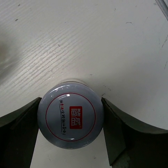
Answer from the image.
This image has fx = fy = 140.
depth from camera for the pale-lidded jar at column 70, row 119
[cm] Roughly is fine.
Depth: 12 centimetres.
Let me know the depth of the point at column 22, row 155. [cm] Roughly is fine.
It's 9 centimetres away.
Give me the range from the camera to the point at column 46, row 116. [cm] Roughly is fine.
12 centimetres from the camera.
Has the point at column 91, row 124 got more than 19 centimetres of space between it and the camera? (yes/no)
No.
What's the depth of the point at column 14, row 142 in this frame, in cm? Roughly is fine.
Its depth is about 8 centimetres.
From the camera, how far is the point at column 152, row 36, in cm? Roughly is fine.
Around 22 centimetres.
Estimate the distance from the camera to the point at column 158, row 85. [cm] Roughly is fine.
The depth is 22 centimetres.
depth of the point at column 19, row 130
[cm] Roughly is fine.
That's 9 centimetres.
